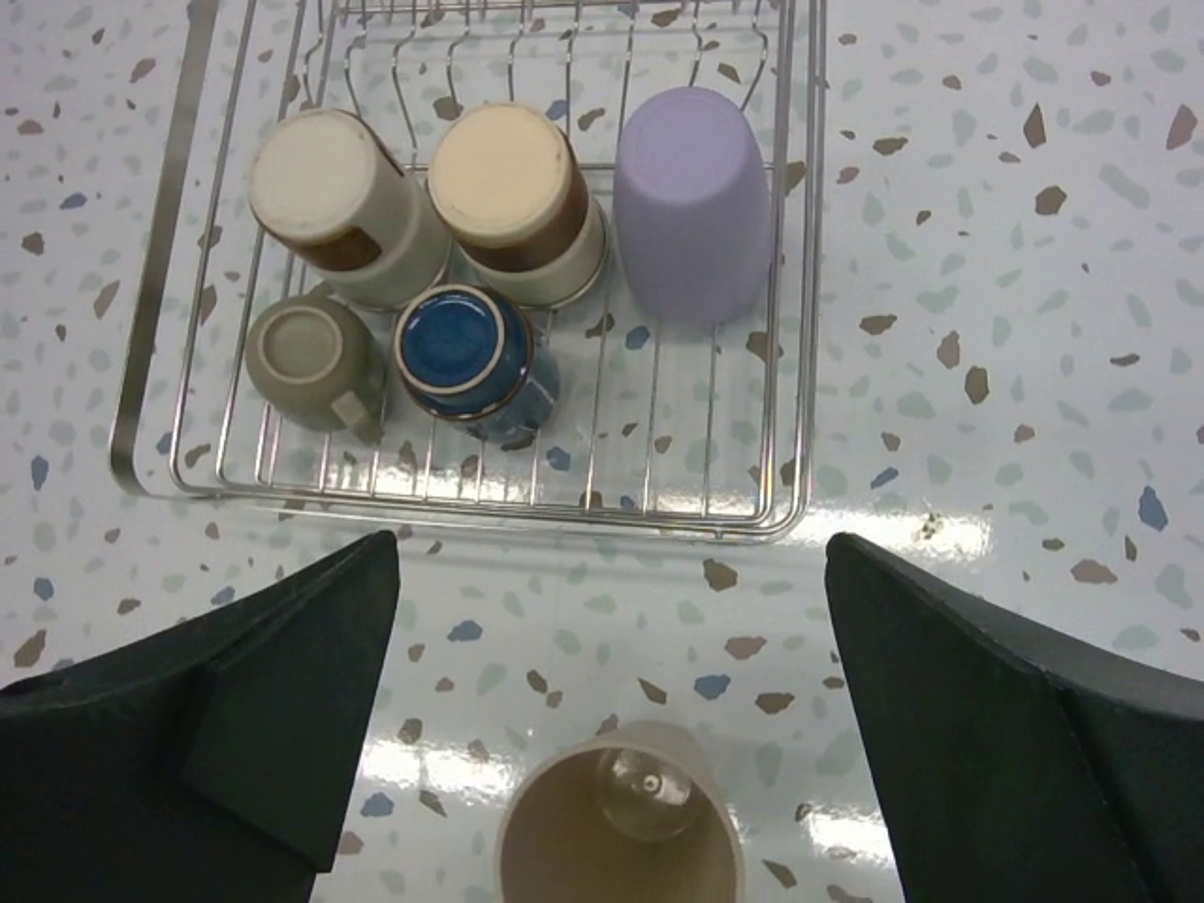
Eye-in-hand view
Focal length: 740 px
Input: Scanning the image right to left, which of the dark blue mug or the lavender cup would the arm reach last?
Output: The dark blue mug.
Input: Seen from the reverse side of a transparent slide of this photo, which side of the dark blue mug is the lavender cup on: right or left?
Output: Left.
